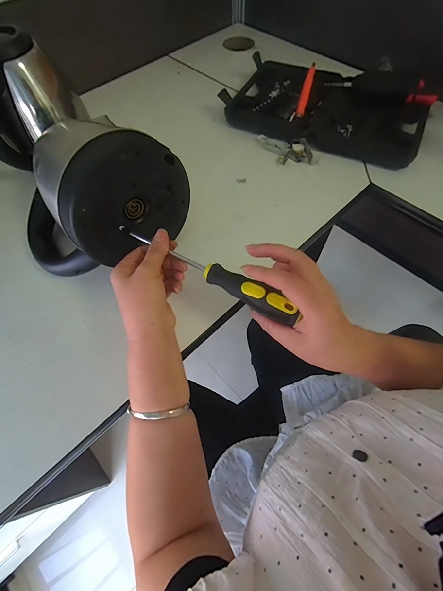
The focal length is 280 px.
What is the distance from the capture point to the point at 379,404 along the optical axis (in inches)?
10.05

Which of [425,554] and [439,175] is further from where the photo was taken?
[439,175]

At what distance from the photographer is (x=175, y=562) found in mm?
224

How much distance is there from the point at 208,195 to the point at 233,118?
19.1 cm

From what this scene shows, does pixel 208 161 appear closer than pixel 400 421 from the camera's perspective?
No

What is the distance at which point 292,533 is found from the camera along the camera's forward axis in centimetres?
19.2

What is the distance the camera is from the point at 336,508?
19.3 centimetres

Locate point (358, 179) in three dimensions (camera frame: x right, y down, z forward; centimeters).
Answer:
(22.8, -19.2, 45.8)

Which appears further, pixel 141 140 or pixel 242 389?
pixel 242 389

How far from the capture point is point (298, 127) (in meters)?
0.485

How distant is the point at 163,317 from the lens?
276 mm

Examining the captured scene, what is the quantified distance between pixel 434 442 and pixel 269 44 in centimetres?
88.3

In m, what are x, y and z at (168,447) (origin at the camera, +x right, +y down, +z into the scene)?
(-0.049, 0.141, 0.257)

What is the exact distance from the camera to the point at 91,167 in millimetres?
280

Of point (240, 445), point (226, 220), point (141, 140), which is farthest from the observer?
point (240, 445)

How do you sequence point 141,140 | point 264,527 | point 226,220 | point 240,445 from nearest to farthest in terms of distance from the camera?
1. point 264,527
2. point 141,140
3. point 226,220
4. point 240,445

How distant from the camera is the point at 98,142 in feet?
0.886

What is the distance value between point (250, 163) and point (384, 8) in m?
0.412

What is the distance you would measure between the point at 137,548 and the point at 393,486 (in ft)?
0.725

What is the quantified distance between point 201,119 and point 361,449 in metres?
0.592

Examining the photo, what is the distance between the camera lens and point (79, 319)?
357 mm

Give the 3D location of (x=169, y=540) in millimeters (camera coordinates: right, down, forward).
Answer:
(-45, 212, 239)

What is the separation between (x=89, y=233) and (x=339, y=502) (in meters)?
0.325
